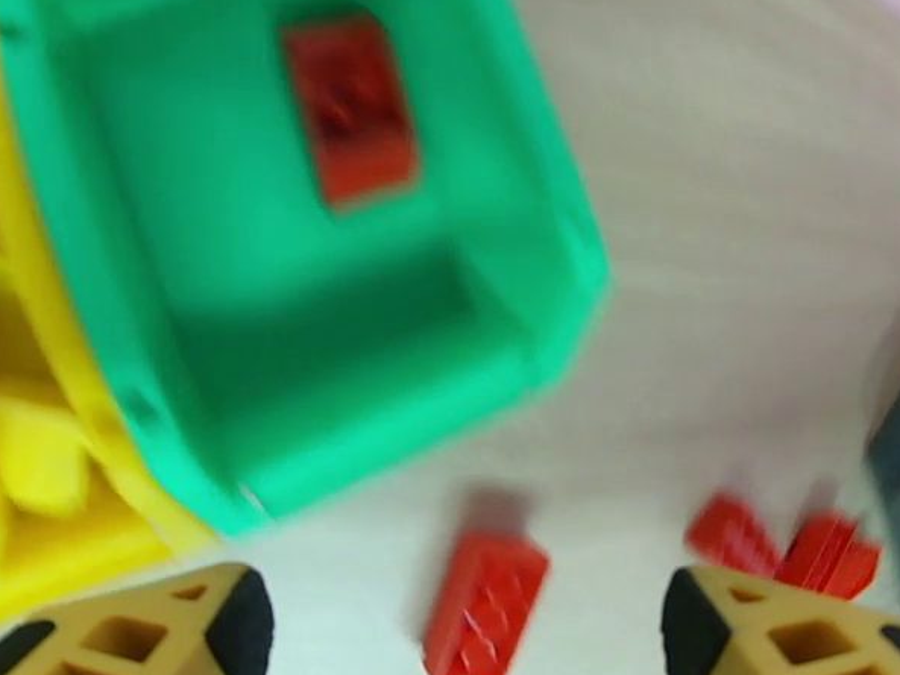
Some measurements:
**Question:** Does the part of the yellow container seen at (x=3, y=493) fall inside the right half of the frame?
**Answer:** no

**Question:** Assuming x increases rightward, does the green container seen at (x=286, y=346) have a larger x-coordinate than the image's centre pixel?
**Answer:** no

